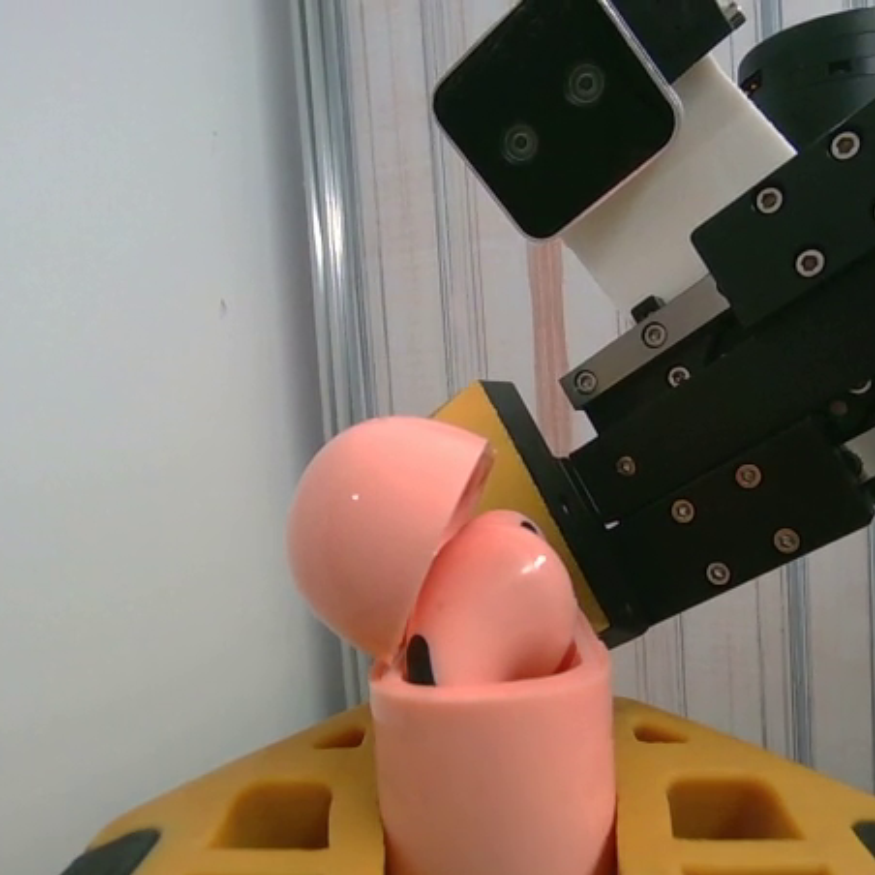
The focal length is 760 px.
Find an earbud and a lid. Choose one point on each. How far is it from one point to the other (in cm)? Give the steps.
Earbud: at (492, 620), depth ~ 6.3 cm
Lid: at (390, 488), depth ~ 6.8 cm
Difference in the image plane ~ 1.4 cm
Depth difference = 6.8 - 6.3 = 0.5 cm
Total distance = sqrt(difference in the image plane**2 + depth difference**2) = sqrt(1.4**2 + 0.5**2) = 1.5 cm
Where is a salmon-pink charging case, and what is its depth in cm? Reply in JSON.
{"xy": [496, 773], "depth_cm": 5.6}
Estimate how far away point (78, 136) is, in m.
0.64
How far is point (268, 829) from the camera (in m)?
0.07
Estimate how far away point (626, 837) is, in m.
0.06
